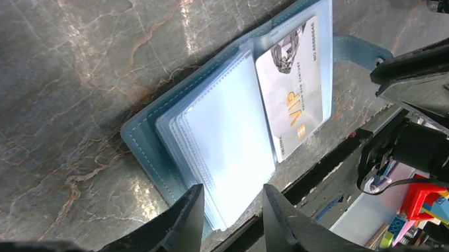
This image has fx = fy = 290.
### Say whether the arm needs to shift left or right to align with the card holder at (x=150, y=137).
Left

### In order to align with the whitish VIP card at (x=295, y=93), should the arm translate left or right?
Right

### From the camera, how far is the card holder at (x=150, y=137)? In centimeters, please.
About 13.1 cm

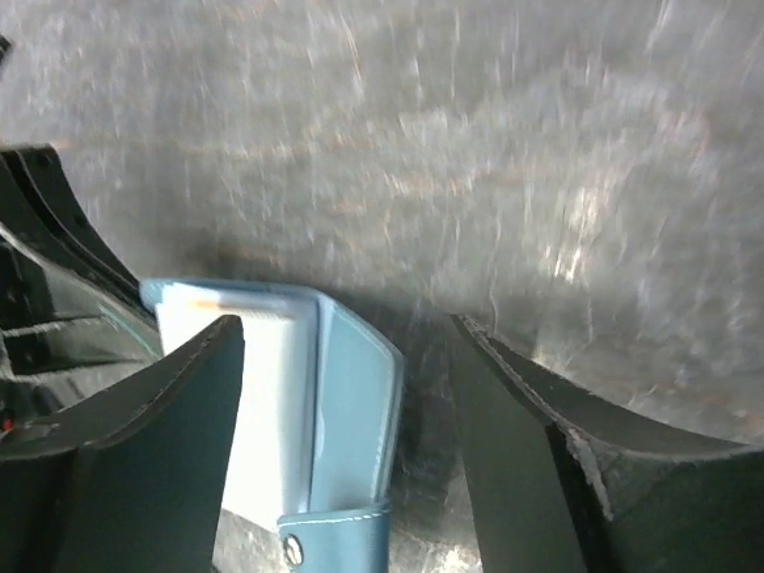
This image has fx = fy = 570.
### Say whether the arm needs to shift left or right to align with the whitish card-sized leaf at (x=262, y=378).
Left

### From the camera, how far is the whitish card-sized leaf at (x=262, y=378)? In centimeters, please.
About 21.3 cm

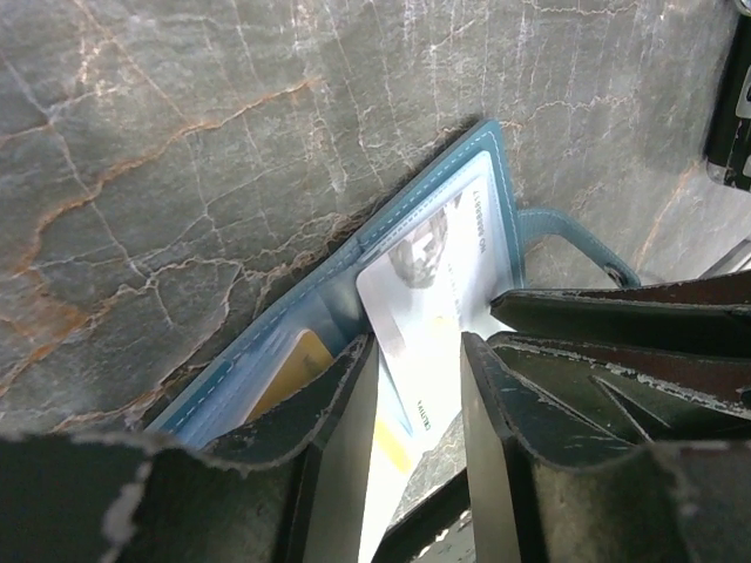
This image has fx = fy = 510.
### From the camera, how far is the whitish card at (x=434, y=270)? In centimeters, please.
About 15.3 cm

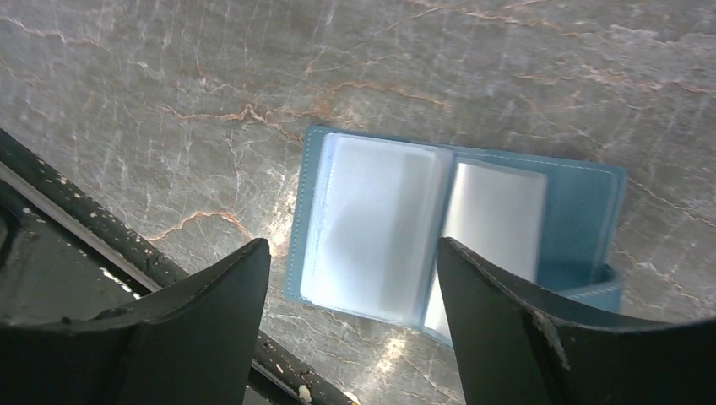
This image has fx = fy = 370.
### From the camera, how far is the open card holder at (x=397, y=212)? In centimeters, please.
About 19.2 cm

